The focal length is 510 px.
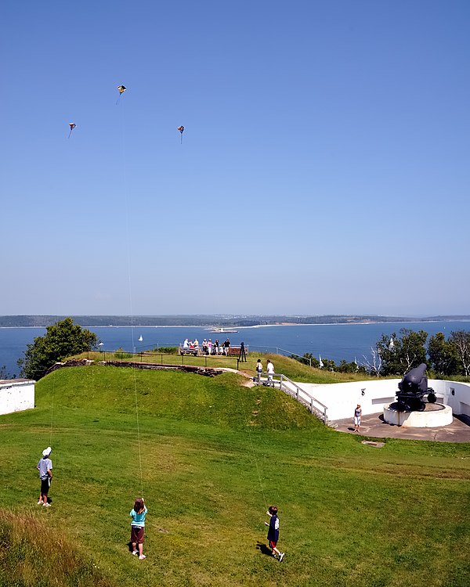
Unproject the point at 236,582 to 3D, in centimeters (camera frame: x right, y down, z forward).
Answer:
(4, 567, 1002)

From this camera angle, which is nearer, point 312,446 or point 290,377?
point 312,446

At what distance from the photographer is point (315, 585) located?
10281 mm

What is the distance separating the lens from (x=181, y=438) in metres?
21.0

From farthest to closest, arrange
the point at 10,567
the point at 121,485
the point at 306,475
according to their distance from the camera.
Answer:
the point at 306,475, the point at 121,485, the point at 10,567

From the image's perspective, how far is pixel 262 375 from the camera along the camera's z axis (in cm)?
2931

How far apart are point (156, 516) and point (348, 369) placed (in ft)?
196

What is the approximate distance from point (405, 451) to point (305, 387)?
342 inches

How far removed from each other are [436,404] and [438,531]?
58.7 ft

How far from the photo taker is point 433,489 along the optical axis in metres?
16.5

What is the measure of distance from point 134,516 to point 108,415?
1501 cm

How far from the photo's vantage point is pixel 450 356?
6862 centimetres

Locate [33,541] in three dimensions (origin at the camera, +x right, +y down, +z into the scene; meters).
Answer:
(-3.66, 4.51, 9.27)

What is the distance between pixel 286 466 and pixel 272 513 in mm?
7611

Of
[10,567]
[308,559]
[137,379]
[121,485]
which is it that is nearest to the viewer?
[10,567]

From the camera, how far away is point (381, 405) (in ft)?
106

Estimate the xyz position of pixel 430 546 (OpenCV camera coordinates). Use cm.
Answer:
(474, 614, 1239)

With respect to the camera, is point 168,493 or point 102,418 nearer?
point 168,493

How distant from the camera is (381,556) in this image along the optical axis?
11.8 metres

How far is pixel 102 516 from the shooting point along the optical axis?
12062mm

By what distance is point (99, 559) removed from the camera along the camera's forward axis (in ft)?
31.9

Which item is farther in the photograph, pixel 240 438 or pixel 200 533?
pixel 240 438

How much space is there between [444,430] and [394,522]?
1433 centimetres
